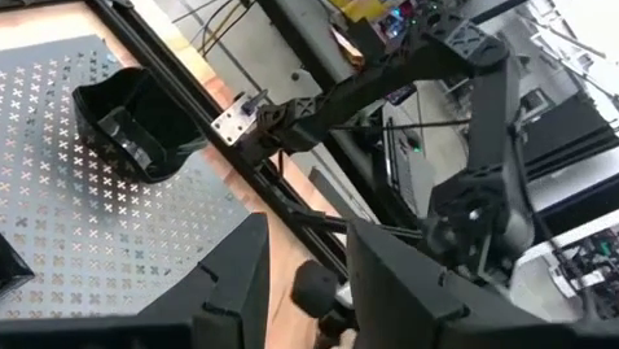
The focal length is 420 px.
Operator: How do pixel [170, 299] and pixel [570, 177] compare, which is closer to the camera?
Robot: pixel [170, 299]
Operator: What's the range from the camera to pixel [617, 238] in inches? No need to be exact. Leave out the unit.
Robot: 189
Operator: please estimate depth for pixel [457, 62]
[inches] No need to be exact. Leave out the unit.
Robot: 20
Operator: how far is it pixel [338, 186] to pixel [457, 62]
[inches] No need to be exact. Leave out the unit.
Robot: 20
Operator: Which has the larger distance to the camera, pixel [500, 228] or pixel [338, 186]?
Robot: pixel [338, 186]
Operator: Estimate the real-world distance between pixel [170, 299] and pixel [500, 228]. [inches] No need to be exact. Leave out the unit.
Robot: 15
